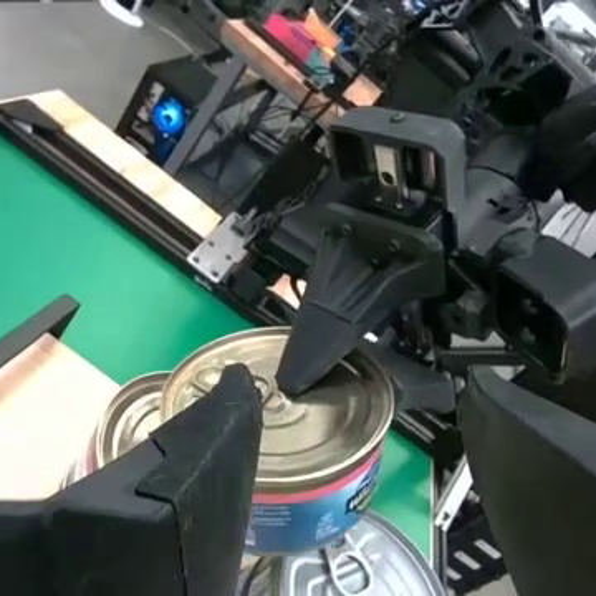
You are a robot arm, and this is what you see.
the blue-and-red labelled round tin at (328, 424) target offset from fingertips:
0 inches to the left, 2 inches down and 3 inches forward
